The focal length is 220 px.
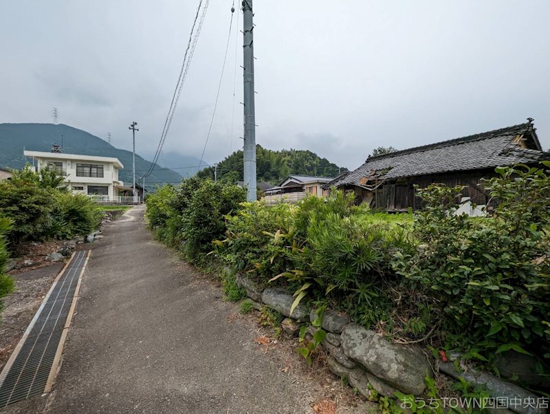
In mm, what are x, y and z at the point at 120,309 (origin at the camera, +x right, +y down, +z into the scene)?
(-2614, 1741, 3809)

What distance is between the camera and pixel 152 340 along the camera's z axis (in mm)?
2973

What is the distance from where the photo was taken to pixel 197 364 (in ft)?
8.29

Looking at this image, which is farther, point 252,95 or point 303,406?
point 252,95

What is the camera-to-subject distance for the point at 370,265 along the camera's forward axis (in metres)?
2.12

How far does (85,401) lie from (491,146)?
13.7m

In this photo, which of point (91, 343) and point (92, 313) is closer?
point (91, 343)

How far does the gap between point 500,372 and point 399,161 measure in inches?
492

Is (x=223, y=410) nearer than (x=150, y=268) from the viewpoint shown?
Yes

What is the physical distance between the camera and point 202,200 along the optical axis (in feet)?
15.8

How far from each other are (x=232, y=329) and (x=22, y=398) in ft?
6.82

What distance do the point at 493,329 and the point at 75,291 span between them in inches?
251

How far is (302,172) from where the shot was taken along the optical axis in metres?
58.9

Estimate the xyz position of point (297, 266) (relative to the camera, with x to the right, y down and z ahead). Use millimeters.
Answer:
(270, 718, 2715)

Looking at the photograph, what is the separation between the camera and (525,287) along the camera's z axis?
1521mm

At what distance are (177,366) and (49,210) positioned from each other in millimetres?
7330

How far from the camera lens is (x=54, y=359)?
269 centimetres

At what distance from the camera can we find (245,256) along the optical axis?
3.57m

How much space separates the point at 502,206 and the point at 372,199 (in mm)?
10202

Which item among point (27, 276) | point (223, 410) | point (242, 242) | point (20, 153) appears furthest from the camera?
point (20, 153)

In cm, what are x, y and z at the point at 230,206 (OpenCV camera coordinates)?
(-97, -1, 493)

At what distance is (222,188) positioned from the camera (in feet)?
16.6

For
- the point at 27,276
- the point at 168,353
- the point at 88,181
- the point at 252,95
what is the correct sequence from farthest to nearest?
the point at 88,181 → the point at 27,276 → the point at 252,95 → the point at 168,353
